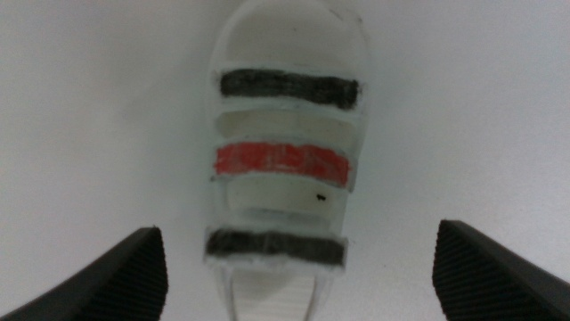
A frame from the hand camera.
Query: Which way should you move, and how far in each direction, so you point directly at the shoe? (in inches) Reply in plain English.
Result: Needs 0.3 in left and 1.2 in up to point at the shoe.
Query: How much reach is still needed along the approach axis to get level with the shoe? (in inches) Tell me briefly.
Result: 0.3 in in the pointing direction.
